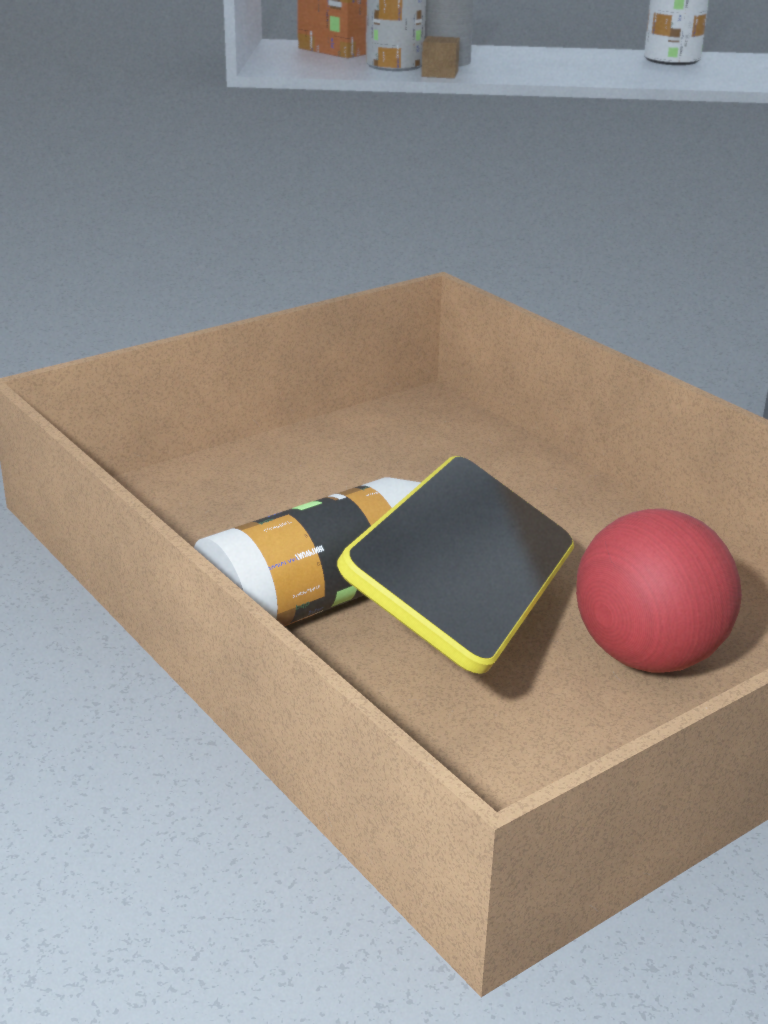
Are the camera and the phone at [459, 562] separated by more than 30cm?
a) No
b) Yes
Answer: b
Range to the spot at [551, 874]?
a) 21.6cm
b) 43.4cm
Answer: b
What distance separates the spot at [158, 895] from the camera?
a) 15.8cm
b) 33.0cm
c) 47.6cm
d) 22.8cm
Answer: c
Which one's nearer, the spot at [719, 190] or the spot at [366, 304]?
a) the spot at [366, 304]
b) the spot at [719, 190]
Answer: a
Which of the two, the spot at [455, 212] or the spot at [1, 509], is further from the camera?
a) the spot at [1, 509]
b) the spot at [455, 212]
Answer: b
